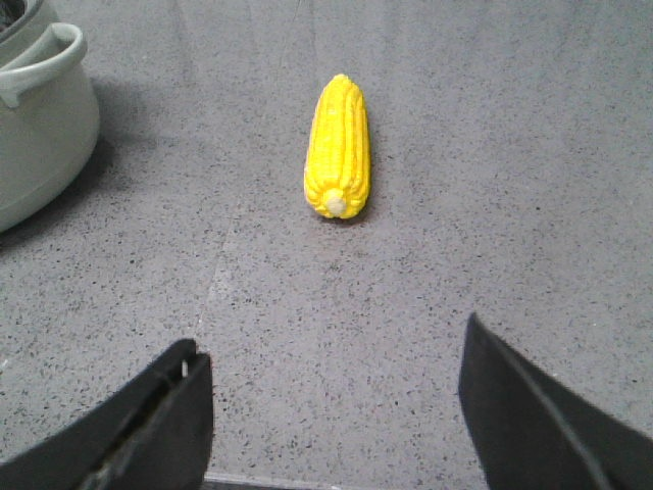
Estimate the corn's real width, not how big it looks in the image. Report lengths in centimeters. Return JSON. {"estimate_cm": 5.0}
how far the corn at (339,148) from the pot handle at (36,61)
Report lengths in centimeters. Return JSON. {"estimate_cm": 21.0}
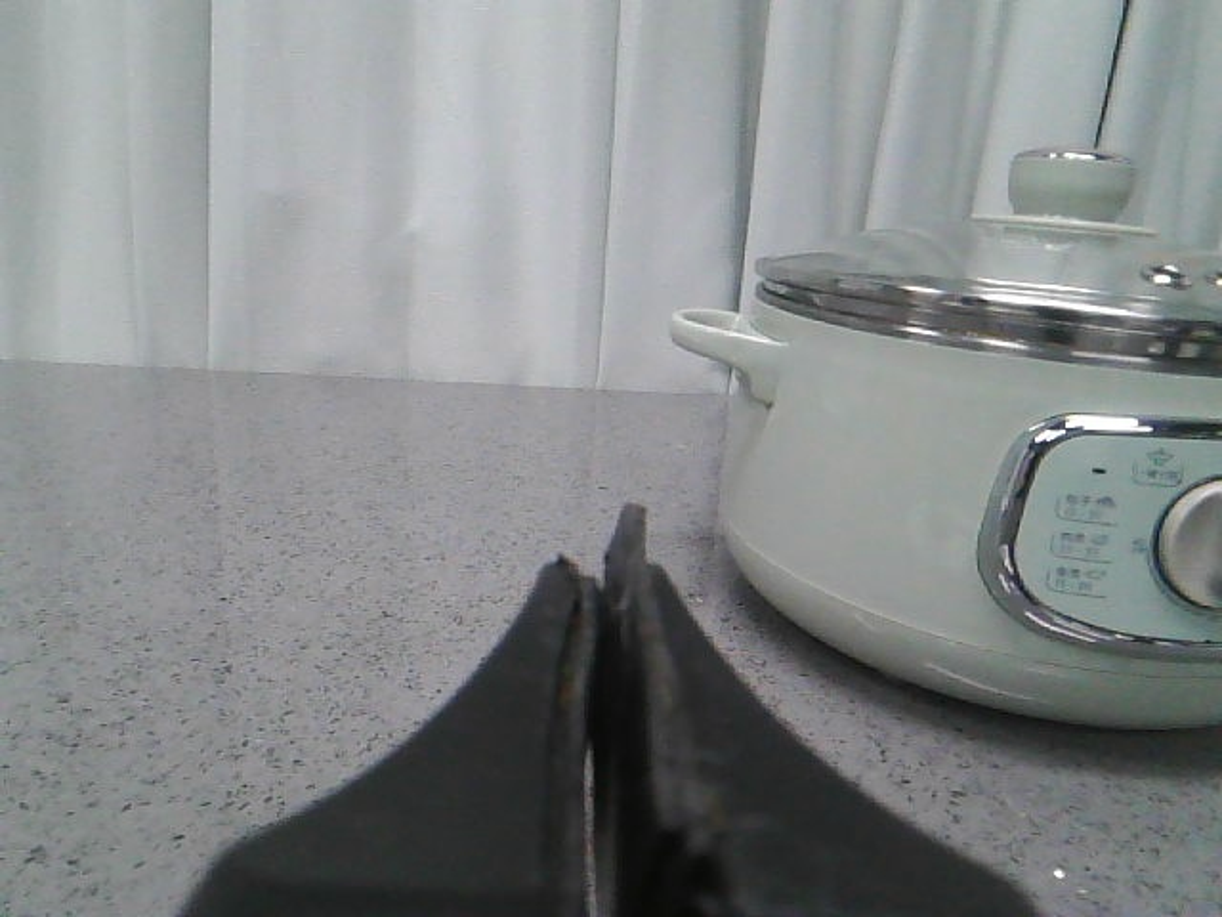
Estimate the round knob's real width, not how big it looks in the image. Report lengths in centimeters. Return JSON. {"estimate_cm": 2.6}
